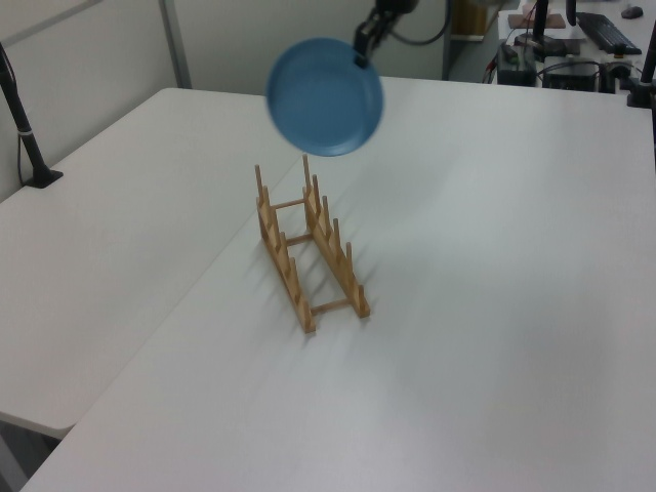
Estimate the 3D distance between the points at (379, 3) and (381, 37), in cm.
6.4
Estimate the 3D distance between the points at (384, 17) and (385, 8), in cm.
1.7
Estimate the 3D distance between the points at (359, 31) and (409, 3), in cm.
8.4
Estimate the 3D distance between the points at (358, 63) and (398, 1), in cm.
14.1
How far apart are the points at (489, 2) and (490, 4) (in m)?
0.008
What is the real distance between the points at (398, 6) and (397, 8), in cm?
0.4
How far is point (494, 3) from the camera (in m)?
0.808
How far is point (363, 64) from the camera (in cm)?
104.3
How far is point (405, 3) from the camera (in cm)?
92.5
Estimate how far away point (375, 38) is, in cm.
99.3
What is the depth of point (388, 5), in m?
0.929
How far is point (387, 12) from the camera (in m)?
0.946
